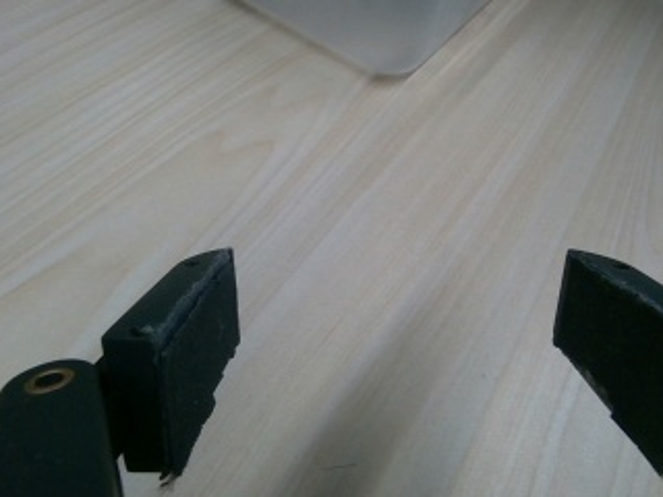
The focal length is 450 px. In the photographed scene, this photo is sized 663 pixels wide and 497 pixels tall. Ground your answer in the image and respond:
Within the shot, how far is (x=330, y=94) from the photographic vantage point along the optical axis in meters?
0.223

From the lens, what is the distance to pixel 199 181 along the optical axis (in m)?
0.191

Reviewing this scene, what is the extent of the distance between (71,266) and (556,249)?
0.190 meters

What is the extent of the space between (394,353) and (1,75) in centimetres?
21.6

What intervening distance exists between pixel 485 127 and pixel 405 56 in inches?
2.09

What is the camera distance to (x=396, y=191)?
0.639ft

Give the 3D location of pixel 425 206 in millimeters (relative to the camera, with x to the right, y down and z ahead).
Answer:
(41, -18, 192)

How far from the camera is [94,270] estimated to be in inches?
6.58

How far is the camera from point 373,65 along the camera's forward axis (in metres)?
0.230

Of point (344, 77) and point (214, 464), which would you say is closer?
point (214, 464)

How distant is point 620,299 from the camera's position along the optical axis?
6.4 centimetres

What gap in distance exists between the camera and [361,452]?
0.140 m

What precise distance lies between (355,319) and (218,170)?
87 millimetres

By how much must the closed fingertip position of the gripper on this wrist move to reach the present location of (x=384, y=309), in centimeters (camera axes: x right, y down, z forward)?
(0.3, 1.5, 5.3)

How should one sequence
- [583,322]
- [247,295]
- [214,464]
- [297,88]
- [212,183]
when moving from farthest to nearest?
[297,88] → [212,183] → [247,295] → [214,464] → [583,322]

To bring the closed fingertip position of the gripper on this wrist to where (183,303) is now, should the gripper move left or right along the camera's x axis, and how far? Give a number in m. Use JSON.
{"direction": "left", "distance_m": 0.041}

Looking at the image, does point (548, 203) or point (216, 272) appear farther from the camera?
point (548, 203)

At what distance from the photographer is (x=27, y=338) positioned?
0.502 feet

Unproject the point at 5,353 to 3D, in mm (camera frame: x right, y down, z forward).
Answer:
(-105, 34, 150)

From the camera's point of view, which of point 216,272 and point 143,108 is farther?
point 143,108

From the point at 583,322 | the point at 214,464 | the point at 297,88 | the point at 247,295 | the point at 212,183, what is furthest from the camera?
the point at 297,88

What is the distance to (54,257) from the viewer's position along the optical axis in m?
0.169

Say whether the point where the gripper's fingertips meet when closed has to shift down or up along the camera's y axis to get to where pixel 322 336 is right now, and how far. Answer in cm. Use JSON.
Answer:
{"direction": "down", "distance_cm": 2.3}

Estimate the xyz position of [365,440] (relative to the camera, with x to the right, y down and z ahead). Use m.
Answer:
(0.011, 0.061, 0.142)

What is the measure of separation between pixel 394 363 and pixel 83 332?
10.5cm

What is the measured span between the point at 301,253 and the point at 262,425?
6.4 centimetres

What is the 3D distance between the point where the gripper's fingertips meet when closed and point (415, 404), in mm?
59
